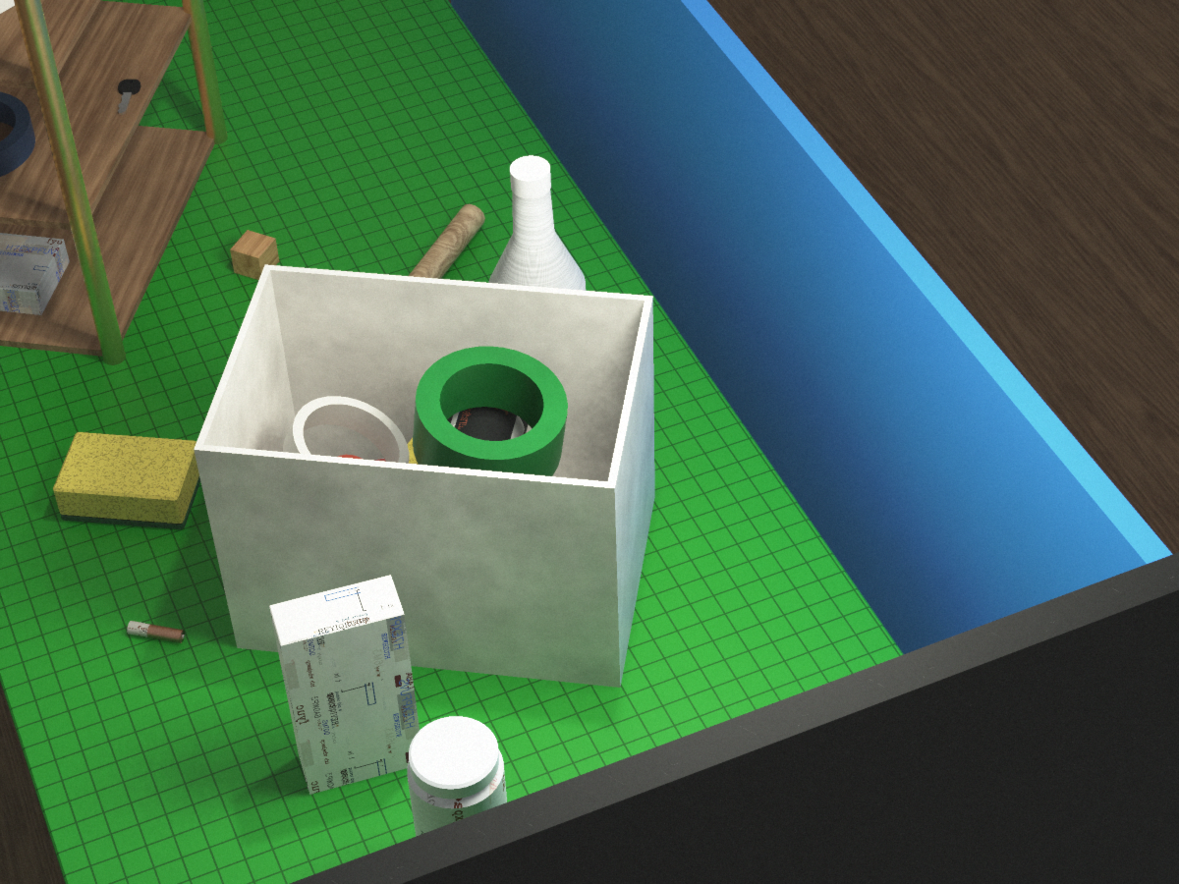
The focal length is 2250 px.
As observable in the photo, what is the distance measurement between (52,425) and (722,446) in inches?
22.52

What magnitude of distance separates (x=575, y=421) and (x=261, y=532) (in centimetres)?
28.3

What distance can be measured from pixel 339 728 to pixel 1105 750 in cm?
64.3

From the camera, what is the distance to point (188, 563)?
5.919 feet

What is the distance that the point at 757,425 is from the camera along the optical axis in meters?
2.083

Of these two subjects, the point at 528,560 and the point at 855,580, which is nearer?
the point at 528,560

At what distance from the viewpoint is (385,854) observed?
0.964 m

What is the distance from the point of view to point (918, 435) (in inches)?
68.84

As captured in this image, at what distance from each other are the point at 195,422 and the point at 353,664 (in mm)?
435

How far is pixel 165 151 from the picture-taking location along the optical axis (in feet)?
7.120

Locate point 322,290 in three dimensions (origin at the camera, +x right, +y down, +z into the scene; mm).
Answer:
(-205, -117, 1725)

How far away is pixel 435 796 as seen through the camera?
1.468 metres

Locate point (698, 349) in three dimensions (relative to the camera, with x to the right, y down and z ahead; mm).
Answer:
(105, -90, 2175)

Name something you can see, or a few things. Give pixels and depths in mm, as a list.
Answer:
- sponge (128, 480): 1818 mm

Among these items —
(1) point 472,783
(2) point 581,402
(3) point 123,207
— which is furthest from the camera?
(3) point 123,207

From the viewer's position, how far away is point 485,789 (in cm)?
147.6

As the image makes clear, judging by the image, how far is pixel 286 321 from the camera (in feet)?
5.757

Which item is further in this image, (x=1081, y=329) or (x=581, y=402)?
(x=1081, y=329)
